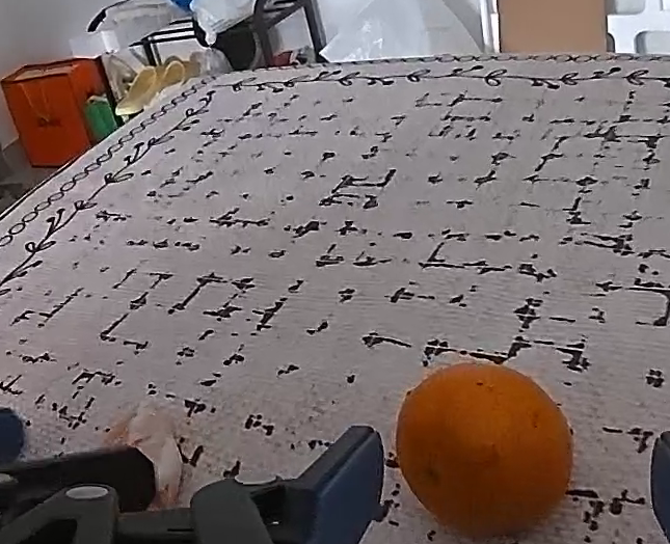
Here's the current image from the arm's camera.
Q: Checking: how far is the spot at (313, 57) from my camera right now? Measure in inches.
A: Approx. 76.5 inches
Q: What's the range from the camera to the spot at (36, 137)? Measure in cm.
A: Approx. 251.6 centimetres
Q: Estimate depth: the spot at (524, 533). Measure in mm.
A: Approx. 180 millimetres
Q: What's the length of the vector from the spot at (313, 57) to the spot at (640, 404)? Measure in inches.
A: Approx. 72.7 inches
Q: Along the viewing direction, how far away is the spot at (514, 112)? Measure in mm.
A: Approx. 368 millimetres
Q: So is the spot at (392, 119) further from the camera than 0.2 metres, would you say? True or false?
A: True
